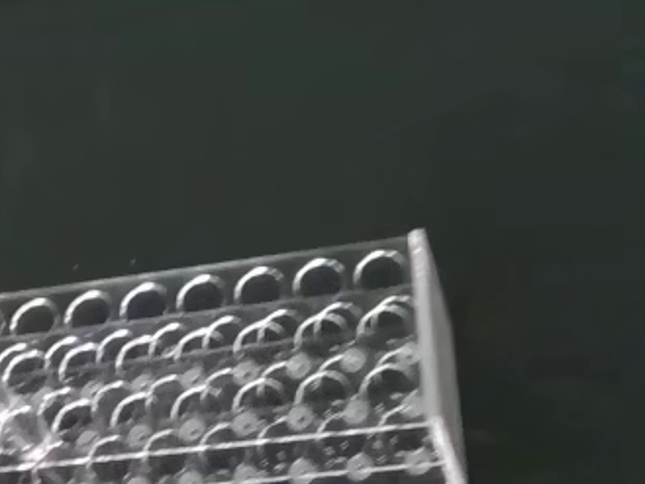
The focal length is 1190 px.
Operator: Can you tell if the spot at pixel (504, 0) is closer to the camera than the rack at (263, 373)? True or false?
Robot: False
